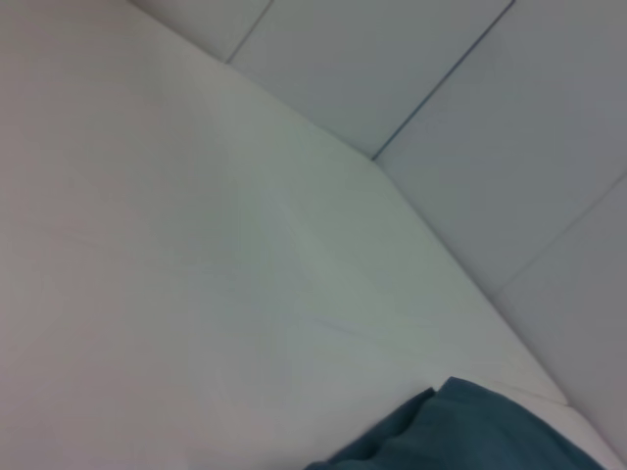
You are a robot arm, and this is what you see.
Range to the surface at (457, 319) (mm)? From the viewpoint of this photo, the surface at (457, 319) is 734 mm away.
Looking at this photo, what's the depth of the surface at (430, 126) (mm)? The estimated depth of the surface at (430, 126) from the camera is 1141 mm.
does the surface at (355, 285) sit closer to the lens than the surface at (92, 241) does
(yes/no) No
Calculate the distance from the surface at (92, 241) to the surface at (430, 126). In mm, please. The segment joining the surface at (92, 241) and the surface at (430, 126) has a length of 903 mm.
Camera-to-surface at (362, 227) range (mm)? The camera sees the surface at (362, 227) at a depth of 763 mm.
